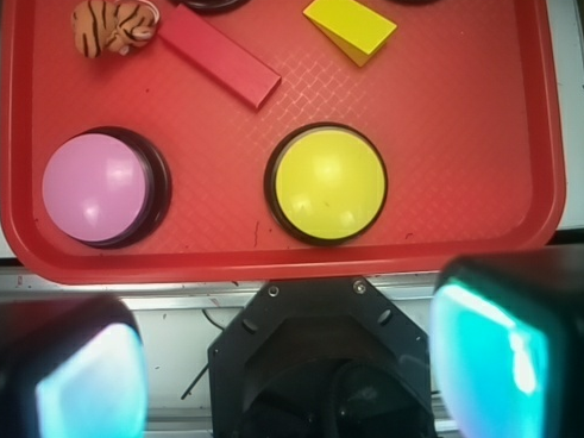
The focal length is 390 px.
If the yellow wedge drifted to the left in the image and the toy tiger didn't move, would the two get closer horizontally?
yes
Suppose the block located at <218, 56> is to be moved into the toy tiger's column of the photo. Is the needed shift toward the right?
no
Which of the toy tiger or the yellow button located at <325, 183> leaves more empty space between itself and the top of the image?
the yellow button
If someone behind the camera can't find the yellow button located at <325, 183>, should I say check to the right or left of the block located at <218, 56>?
right
